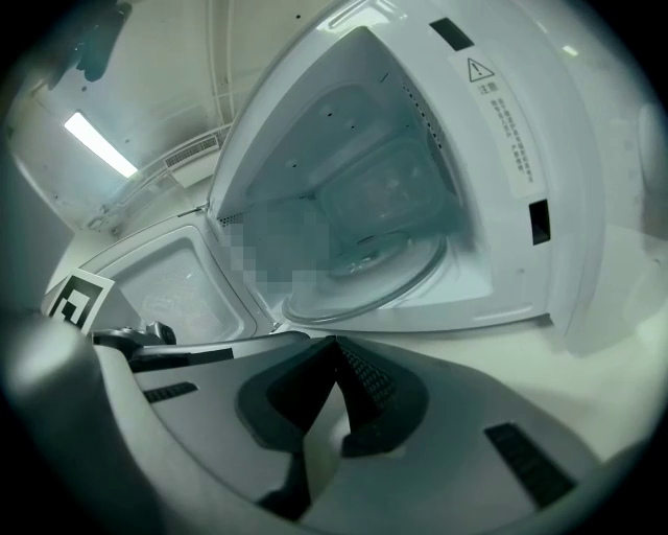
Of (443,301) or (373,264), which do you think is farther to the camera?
(373,264)

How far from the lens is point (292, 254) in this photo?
31.7 cm

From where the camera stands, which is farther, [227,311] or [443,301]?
[227,311]

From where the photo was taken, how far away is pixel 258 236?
26.1 cm

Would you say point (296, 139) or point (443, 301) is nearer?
point (443, 301)

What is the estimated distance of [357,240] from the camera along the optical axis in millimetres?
395

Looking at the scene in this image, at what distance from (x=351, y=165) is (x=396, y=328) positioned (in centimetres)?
32.0

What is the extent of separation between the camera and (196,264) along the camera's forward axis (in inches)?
7.33

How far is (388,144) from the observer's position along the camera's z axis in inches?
9.92

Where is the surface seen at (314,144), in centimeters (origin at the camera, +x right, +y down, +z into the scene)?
(-3.2, -17.5, 20.0)

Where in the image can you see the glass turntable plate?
(367, 281)

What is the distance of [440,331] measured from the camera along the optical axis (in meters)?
0.119

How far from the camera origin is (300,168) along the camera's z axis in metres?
0.253

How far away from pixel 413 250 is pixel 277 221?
254mm

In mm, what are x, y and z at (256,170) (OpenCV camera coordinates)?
(-93, -107, 156)

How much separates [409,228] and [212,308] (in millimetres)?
372

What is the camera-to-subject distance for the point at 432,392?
4.5 cm

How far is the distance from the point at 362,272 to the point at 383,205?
188 millimetres
